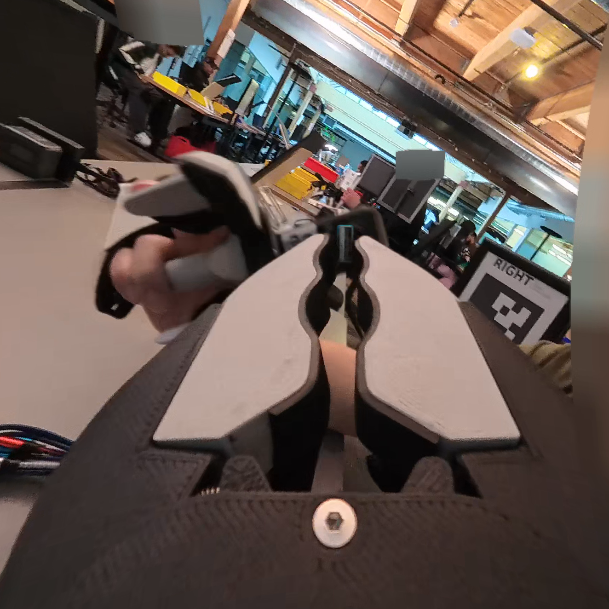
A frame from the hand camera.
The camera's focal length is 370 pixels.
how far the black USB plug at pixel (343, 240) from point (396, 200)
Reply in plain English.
They're about 201.2 cm apart.
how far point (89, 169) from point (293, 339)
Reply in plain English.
They're about 77.3 cm apart.
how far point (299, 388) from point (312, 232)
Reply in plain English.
They're about 21.4 cm apart.
